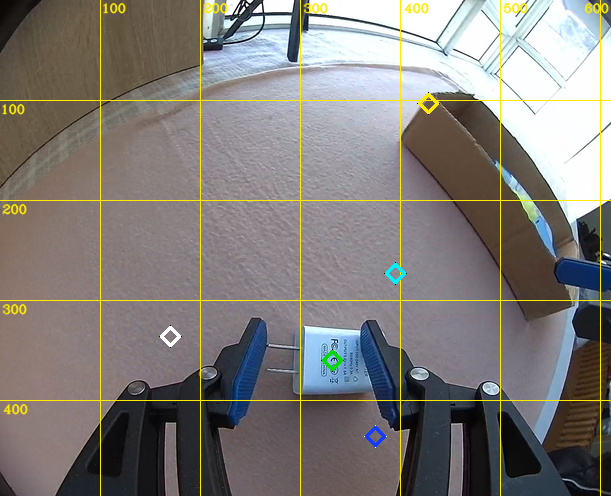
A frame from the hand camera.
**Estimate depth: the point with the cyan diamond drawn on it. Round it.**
17 cm

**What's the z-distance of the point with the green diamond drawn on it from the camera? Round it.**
12 cm

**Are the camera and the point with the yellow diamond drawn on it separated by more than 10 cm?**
yes

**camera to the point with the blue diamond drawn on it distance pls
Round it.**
12 cm

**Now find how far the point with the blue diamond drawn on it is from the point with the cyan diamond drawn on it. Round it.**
11 cm

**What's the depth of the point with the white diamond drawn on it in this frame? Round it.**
12 cm

